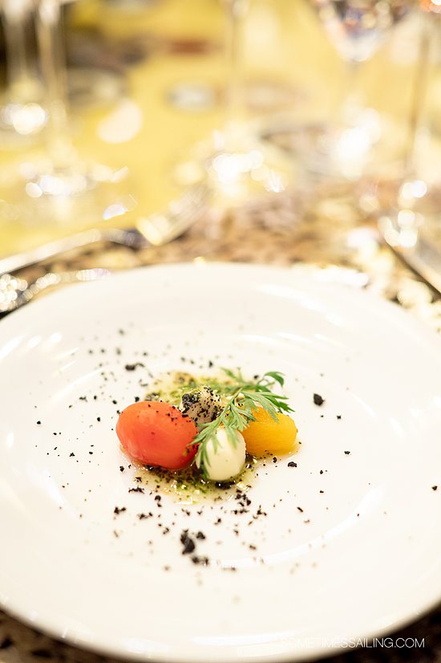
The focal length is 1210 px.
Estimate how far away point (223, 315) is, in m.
0.577
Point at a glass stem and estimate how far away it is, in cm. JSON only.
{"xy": [418, 101], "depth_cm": 70.9}
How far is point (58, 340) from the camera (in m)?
0.545
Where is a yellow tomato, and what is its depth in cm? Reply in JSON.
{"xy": [269, 434], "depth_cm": 48.9}
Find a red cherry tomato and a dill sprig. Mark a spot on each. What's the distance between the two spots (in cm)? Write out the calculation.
Red cherry tomato: pixel (157, 434), depth ≈ 47.5 cm
Dill sprig: pixel (240, 408), depth ≈ 49.6 cm
Offset in the image plane ≈ 3.4 cm
Depth offset = 49.6 - 47.5 = 2.1 cm
Distance = √(offset in the image plane² + depth offset²) = √(3.4² + 2.1²) = 4.0 cm
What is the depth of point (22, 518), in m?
0.445
